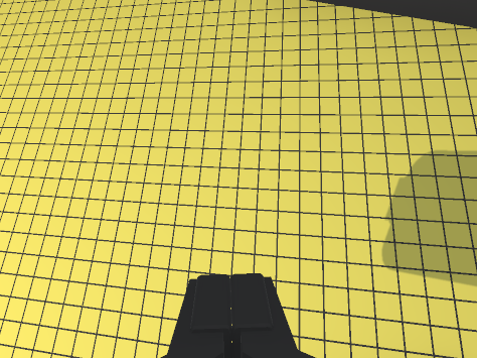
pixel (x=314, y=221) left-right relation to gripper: right
